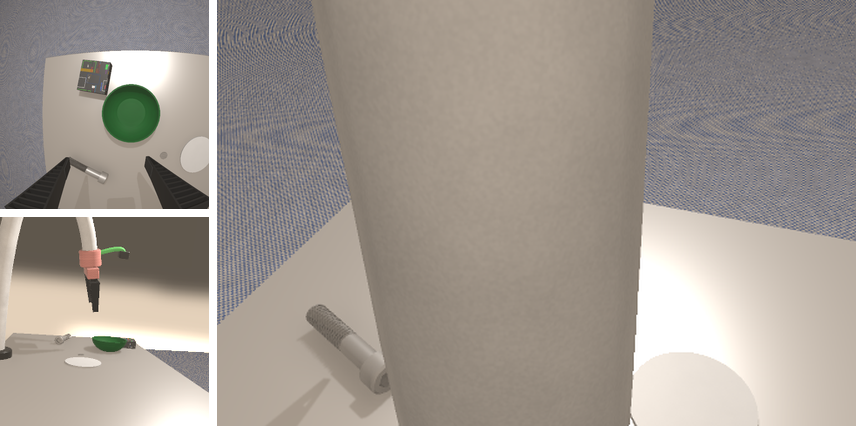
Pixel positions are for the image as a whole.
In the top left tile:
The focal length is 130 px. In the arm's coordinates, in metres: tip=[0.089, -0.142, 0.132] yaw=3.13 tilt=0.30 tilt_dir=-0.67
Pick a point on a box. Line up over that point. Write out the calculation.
Box: pixel (95, 76)
Spot straight below the gripper: (119, 137)
Offset right in the picture ~ -0.052 m
Offset up in the picture ~ 0.142 m
Picture right, in the arm's axes = (cos(yaw), sin(yaw)) = (cos(3.13), sin(3.13)) = (-1.000, 0.012)
Picture up, in the arm's axes = (-sin(yaw), cos(yaw)) = (-0.012, -1.000)
Move = offset right * picture right + offset up * picture up = -0.052 * (-1.000, 0.012) + 0.142 * (-0.012, -1.000) = (0.050, -0.143) m
Goal = tip + move = (0.089, -0.142) + (0.050, -0.143) = (0.139, -0.285) m
Distance to move = sqrt(0.050**2 + (-0.143)**2) = 0.151 m
Lined up to begin with (within 0.02 m)? 0.151 >= 0.02, so no
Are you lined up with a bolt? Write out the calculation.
Bolt: pixel (90, 170)
Spot straight below the gripper: (119, 137)
Offset right in the picture ~ -0.069 m
Offset up in the picture ~ -0.085 m
Picture right, in the arm's axes = (cos(yaw), sin(yaw)) = (cos(3.13), sin(3.13)) = (-1.000, 0.012)
Picture up, in the arm's axes = (-sin(yaw), cos(yaw)) = (-0.012, -1.000)
Move = offset right * picture right + offset up * picture up = -0.069 * (-1.000, 0.012) + (-0.085) * (-0.012, -1.000) = (0.070, 0.084) m
Goal = tip + move = (0.089, -0.142) + (0.070, 0.084) = (0.159, -0.058) m
Distance to move = sqrt(0.070**2 + 0.084**2) = 0.109 m
Lined up (within 0.02 m)? 0.109 >= 0.02, so no
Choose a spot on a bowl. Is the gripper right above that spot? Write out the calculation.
Bowl: pixel (131, 113)
Spot straight below the gripper: (119, 137)
Offset right in the picture ~ 0.026 m
Offset up in the picture ~ 0.060 m
Picture right, in the arm's axes = (cos(yaw), sin(yaw)) = (cos(3.13), sin(3.13)) = (-1.000, 0.012)
Picture up, in the arm's axes = (-sin(yaw), cos(yaw)) = (-0.012, -1.000)
Move = offset right * picture right + offset up * picture up = 0.026 * (-1.000, 0.012) + 0.060 * (-0.012, -1.000) = (-0.027, -0.060) m
Goal = tip + move = (0.089, -0.142) + (-0.027, -0.060) = (0.062, -0.202) m
Distance to move = sqrt((-0.027)**2 + (-0.060)**2) = 0.066 m
Lined up (within 0.02 m)? 0.066 >= 0.02, so no
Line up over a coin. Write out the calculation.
Coin: pixel (163, 155)
Spot straight below the gripper: (119, 137)
Offset right in the picture ~ 0.112 m
Offset up in the picture ~ -0.043 m
Picture right, in the arm's axes = (cos(yaw), sin(yaw)) = (cos(3.13), sin(3.13)) = (-1.000, 0.012)
Picture up, in the arm's axes = (-sin(yaw), cos(yaw)) = (-0.012, -1.000)
Move = offset right * picture right + offset up * picture up = 0.112 * (-1.000, 0.012) + (-0.043) * (-0.012, -1.000) = (-0.111, 0.044) m
Goal = tip + move = (0.089, -0.142) + (-0.111, 0.044) = (-0.022, -0.098) m
Distance to move = sqrt((-0.111)**2 + 0.044**2) = 0.119 m
Lined up to begin with (within 0.02 m)? 0.119 >= 0.02, so no
